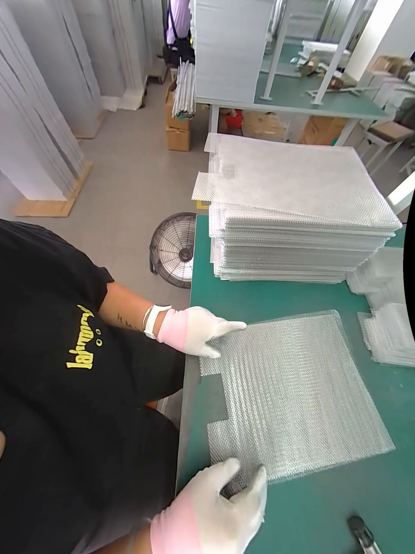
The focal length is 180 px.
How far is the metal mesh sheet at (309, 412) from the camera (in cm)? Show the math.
Opposite edges: (210, 462), (380, 416)
Actual size ≈ 34.2 cm
Apparent size = √((380 − 210)² + (462 − 416)²) = 176 px
Distance from the camera = focal length × actual size / apparent size = 180 × 34.2 / 176 = 35.0 cm
